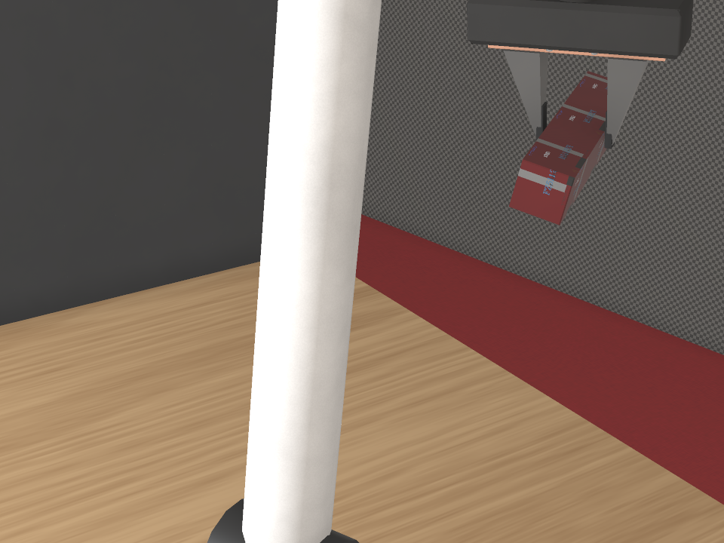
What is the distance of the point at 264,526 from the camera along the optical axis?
0.773 meters

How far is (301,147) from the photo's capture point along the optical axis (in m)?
0.693

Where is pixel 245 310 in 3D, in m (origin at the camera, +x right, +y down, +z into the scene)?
(-0.118, 0.039, 1.339)

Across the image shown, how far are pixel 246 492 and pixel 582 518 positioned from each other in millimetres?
351

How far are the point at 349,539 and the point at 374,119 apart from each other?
3.005 m

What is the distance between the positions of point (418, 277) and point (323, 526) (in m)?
2.724

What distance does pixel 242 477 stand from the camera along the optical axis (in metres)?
1.065

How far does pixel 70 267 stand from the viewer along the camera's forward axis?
130.8cm

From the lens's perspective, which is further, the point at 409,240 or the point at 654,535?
the point at 409,240

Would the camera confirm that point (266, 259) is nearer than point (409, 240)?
Yes

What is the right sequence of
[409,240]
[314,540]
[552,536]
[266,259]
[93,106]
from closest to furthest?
[266,259]
[314,540]
[552,536]
[93,106]
[409,240]

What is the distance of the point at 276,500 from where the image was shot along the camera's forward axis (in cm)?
76.5

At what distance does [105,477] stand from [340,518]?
0.193 metres

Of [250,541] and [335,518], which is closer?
[250,541]

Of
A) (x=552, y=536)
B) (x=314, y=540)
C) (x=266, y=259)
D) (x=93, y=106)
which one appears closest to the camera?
(x=266, y=259)

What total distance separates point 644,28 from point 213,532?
0.467 metres

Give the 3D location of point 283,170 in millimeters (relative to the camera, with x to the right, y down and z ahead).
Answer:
(-42, -53, 702)

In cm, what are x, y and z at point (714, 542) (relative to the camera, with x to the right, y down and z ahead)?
(26.9, 20.7, 101.2)

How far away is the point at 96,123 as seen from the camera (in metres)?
1.268

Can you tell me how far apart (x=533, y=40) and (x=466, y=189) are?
2600 mm

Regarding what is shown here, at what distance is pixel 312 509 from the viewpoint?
771 mm

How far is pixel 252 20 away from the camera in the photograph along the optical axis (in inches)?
52.37

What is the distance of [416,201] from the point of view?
371.9 cm
